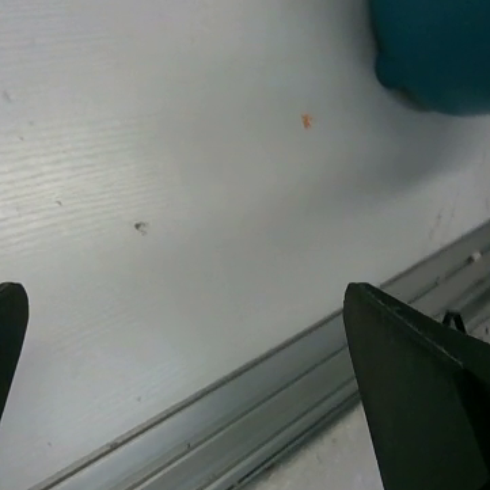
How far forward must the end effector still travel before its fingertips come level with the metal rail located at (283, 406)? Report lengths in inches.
~2.5 inches.
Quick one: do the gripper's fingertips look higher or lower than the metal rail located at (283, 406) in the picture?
Higher.
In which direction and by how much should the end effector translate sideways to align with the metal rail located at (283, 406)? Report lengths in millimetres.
Right 62 millimetres.
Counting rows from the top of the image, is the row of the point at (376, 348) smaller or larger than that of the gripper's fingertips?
Larger.
